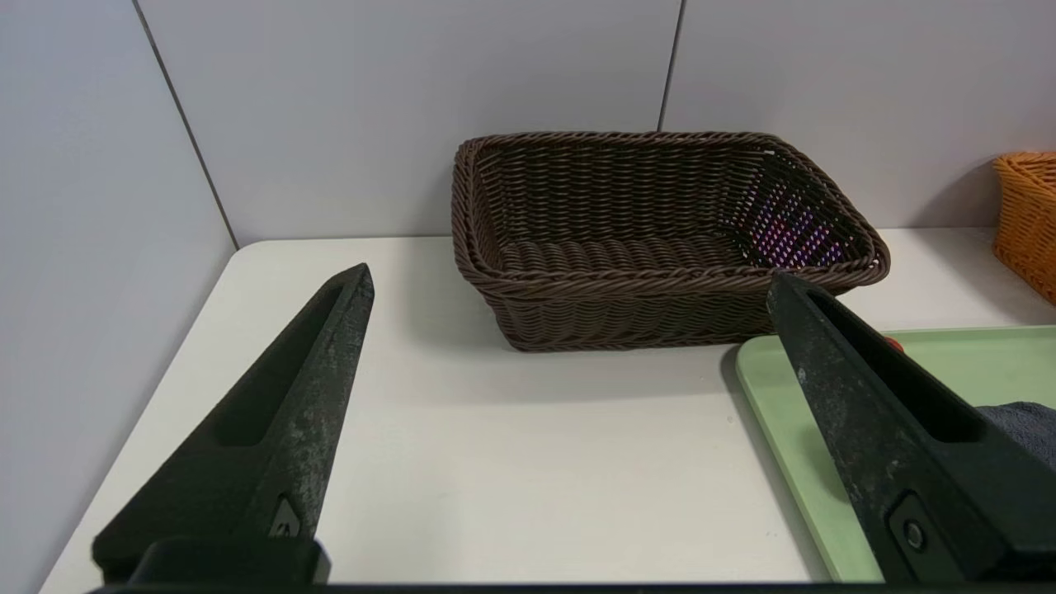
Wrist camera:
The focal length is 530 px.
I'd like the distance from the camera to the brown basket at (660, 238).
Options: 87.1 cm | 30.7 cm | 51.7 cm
51.7 cm
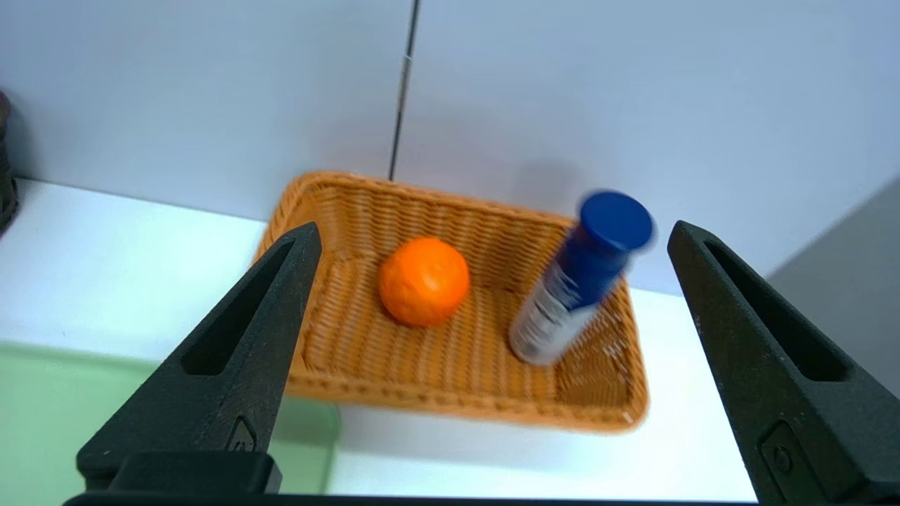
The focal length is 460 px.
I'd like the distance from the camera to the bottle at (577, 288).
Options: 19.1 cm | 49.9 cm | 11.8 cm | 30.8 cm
30.8 cm
